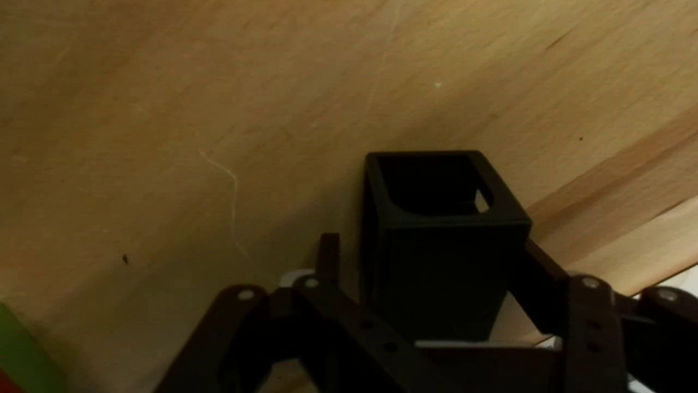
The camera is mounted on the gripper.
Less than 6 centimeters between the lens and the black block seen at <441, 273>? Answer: No.
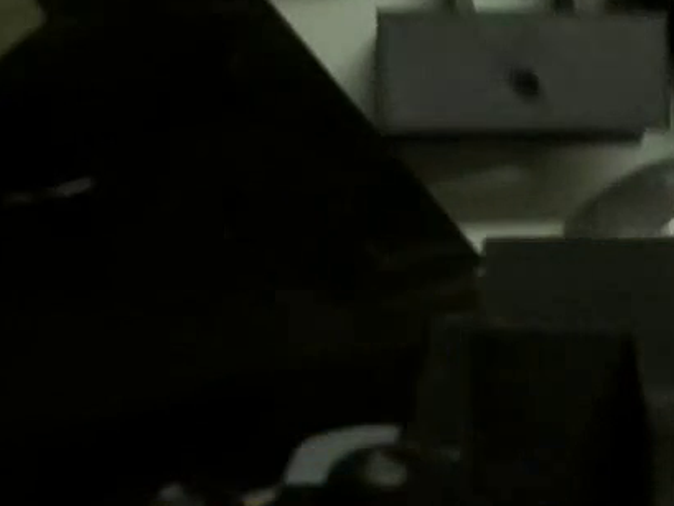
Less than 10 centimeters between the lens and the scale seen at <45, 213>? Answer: No.
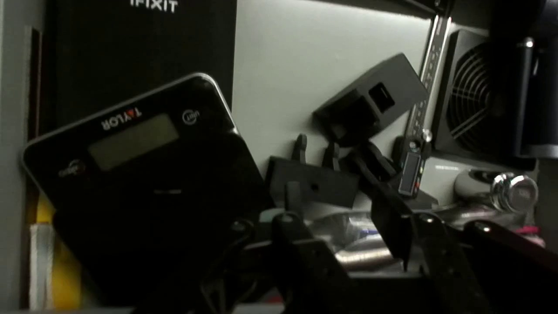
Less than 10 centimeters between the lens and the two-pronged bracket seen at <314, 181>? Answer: No.
